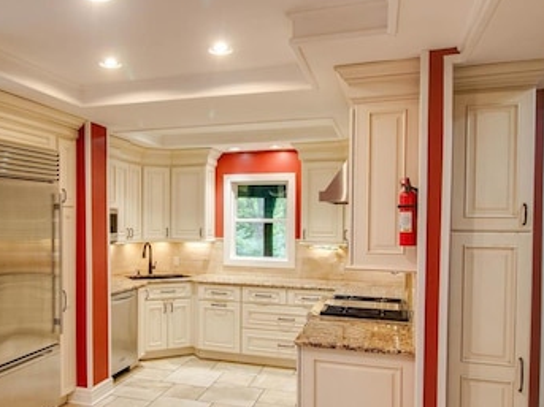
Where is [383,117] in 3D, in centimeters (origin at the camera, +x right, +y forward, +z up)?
(60, 301, 47)

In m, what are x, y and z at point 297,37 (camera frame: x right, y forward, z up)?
(0.10, 2.52, 0.80)

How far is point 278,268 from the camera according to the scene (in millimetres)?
6103

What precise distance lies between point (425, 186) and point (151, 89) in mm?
1965

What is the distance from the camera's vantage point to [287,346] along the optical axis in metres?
5.40

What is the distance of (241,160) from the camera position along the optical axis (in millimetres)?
6291

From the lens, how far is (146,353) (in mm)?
5401

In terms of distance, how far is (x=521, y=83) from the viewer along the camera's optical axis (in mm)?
2830

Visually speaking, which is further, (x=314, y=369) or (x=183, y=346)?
(x=183, y=346)

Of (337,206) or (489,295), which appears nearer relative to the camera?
(489,295)

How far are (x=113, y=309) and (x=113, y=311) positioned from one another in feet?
0.05

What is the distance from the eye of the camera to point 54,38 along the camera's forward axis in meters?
2.66

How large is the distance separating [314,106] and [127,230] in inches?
107

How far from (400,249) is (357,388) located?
2.74ft

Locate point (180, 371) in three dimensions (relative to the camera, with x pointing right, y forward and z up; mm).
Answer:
(-998, 5139, -1829)

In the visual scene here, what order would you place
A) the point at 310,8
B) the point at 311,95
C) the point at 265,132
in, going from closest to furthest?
the point at 310,8 < the point at 311,95 < the point at 265,132

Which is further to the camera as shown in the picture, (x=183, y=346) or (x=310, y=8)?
(x=183, y=346)

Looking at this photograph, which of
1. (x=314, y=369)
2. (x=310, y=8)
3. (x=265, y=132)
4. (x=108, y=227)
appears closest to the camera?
(x=310, y=8)

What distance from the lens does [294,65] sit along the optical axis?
331cm

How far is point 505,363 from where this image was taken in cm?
277

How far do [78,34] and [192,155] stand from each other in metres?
3.43

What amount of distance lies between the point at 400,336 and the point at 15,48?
289cm

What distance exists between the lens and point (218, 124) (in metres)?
4.27
